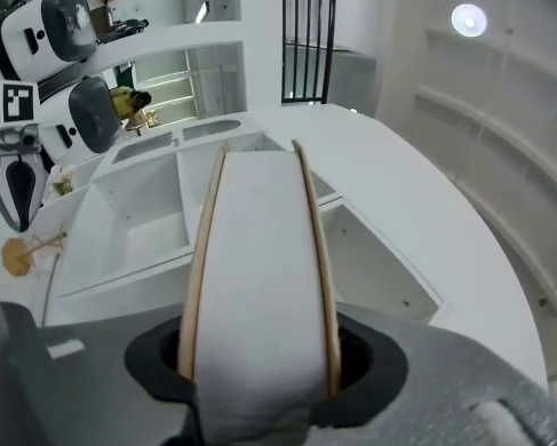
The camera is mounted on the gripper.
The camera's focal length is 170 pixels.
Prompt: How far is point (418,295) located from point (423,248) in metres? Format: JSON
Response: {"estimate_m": 0.46}

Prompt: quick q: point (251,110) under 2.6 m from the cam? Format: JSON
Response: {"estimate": true}

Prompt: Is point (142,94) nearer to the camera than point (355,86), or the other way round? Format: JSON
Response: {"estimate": "point (142,94)"}

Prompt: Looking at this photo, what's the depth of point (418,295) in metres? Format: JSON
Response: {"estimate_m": 0.23}

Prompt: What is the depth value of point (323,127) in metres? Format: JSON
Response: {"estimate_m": 1.30}

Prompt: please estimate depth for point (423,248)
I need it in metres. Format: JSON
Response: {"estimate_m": 0.55}

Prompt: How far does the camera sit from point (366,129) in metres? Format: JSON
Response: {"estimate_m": 1.38}

